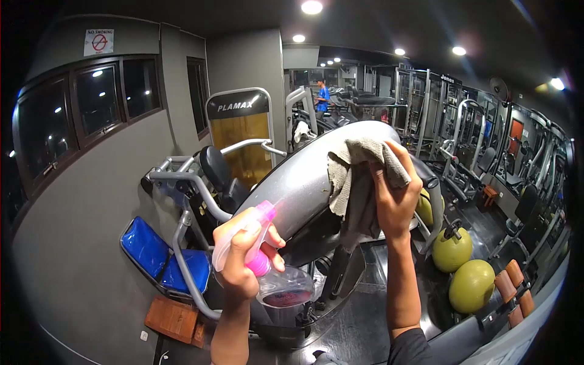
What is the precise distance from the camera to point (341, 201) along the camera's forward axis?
0.243 meters

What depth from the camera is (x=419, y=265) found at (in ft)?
5.005

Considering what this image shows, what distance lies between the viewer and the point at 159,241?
1.149 metres

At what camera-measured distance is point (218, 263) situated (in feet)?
0.530

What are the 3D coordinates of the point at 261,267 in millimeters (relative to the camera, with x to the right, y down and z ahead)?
(-34, 89, 191)

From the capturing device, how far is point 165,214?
1440 millimetres

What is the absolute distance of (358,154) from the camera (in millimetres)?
232

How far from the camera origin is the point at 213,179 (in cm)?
111.8

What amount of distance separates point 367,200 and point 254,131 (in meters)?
1.598

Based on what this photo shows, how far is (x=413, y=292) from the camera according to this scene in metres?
0.242

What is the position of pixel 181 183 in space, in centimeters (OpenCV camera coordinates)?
(-74.0, -2.4, 109.6)

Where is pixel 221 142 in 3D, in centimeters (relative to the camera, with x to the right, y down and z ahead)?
(-78.2, -49.1, 193.5)

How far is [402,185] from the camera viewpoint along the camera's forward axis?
0.204 metres

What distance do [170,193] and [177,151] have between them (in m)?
0.653

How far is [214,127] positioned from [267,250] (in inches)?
74.18
